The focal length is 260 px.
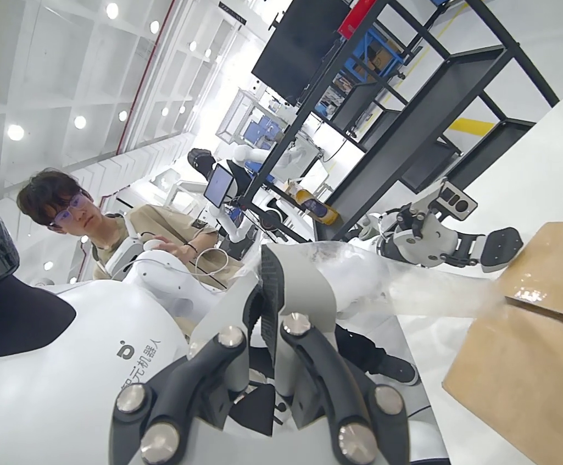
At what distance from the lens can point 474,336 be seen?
11.83 inches

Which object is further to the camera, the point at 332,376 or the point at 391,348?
the point at 391,348

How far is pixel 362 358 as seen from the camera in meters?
1.042

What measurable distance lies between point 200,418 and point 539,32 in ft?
8.678

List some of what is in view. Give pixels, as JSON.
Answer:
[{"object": "clear tape strip", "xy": [439, 293]}]

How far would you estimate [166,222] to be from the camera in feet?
2.970

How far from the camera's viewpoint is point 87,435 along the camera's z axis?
22.5 cm

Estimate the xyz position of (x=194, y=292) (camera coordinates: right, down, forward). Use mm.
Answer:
(-176, 128, 523)

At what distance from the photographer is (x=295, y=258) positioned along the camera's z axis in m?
0.110

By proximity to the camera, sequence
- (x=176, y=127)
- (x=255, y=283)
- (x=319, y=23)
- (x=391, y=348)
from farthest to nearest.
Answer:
1. (x=176, y=127)
2. (x=319, y=23)
3. (x=391, y=348)
4. (x=255, y=283)

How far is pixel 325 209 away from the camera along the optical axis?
39.98 inches

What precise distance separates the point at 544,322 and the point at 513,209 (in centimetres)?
38.1

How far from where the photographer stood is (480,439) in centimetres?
34.9

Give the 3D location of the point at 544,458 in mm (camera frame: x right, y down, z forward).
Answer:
(222, 188, 190)

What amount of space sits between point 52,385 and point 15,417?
3.8cm

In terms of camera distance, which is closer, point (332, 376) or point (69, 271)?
point (332, 376)

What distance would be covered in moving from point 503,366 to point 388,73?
375.7 centimetres

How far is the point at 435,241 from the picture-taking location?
34.9 cm
